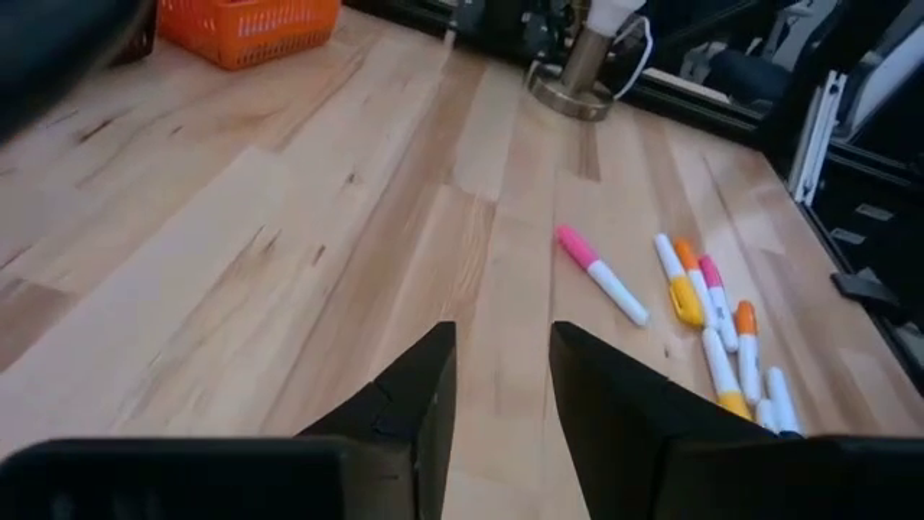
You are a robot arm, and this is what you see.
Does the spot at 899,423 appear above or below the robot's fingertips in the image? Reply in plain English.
In the image, the spot at 899,423 is below the robot's fingertips.

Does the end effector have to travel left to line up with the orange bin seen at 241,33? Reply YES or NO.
YES.

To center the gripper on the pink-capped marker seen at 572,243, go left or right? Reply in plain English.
That's right.

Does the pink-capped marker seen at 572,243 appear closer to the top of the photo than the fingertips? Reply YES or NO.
YES.

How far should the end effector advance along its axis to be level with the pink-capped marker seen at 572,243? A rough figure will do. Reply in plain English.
I'd say 21 centimeters.

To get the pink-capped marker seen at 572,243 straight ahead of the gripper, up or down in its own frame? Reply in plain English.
You'd move down.

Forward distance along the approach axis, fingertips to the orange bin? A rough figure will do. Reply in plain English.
Approximately 30 centimeters.

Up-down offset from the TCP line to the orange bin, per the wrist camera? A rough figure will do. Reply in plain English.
Nudge it 10 centimeters up.

